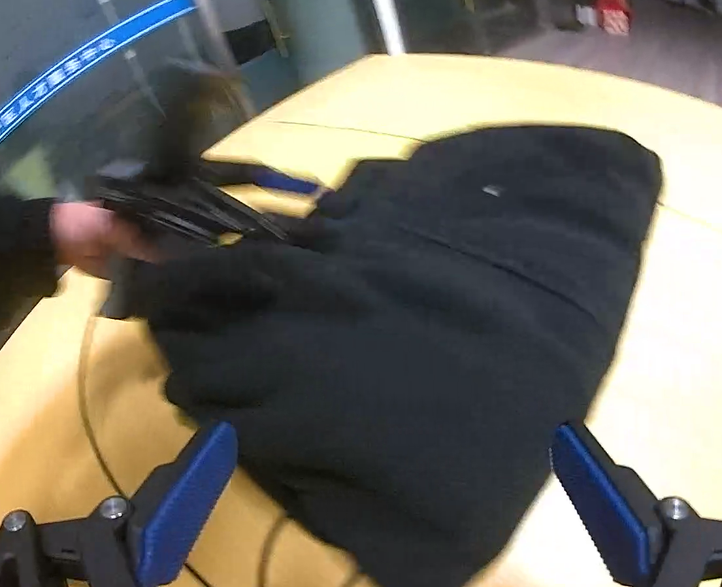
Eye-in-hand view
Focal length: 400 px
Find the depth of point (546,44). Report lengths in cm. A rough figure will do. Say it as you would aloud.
three hundred four centimetres

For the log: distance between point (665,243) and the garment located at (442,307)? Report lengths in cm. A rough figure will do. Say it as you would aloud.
twenty-one centimetres

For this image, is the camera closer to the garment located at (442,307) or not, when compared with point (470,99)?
yes

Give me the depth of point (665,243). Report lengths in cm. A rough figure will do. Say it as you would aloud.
twenty-seven centimetres

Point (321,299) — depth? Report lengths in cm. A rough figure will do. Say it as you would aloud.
twenty-six centimetres

